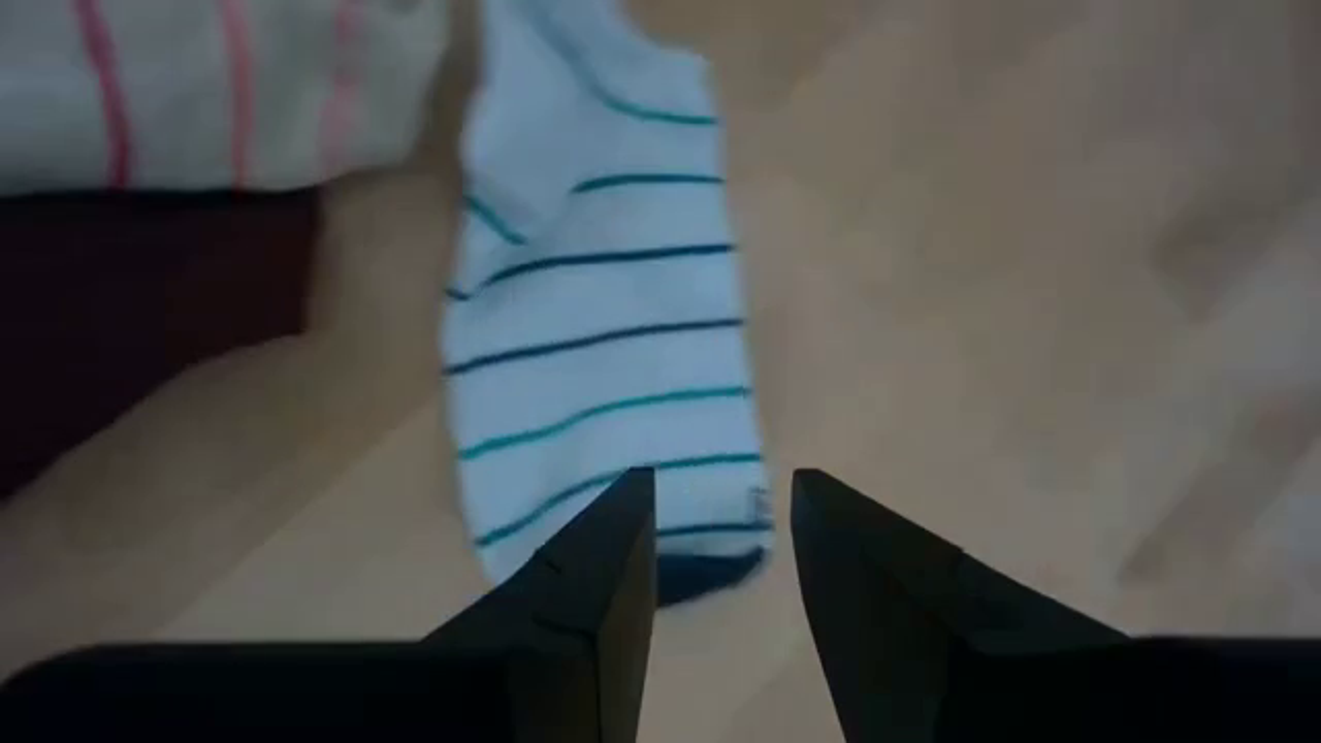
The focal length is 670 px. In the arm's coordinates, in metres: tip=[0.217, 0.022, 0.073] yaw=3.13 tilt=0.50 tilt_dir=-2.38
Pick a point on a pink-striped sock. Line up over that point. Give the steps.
Pink-striped sock: at (209, 93)
Spot straight below the gripper: (619, 453)
Error right in the picture ~ -0.085 m
Error up in the picture ~ 0.074 m
Picture right, in the arm's axes = (cos(yaw), sin(yaw)) = (cos(3.13), sin(3.13)) = (-1.000, 0.012)
Picture up, in the arm's axes = (-sin(yaw), cos(yaw)) = (-0.012, -1.000)
Move = error right * picture right + error up * picture up = -0.085 * (-1.000, 0.012) + 0.074 * (-0.012, -1.000) = (0.084, -0.075) m
New position = tip + move = (0.217, 0.022) + (0.084, -0.075) = (0.301, -0.053) m
Length of the move = sqrt(0.084**2 + (-0.075)**2) = 0.113 m
Lined up before moving (within 0.02 m)? 0.113 >= 0.02, so no
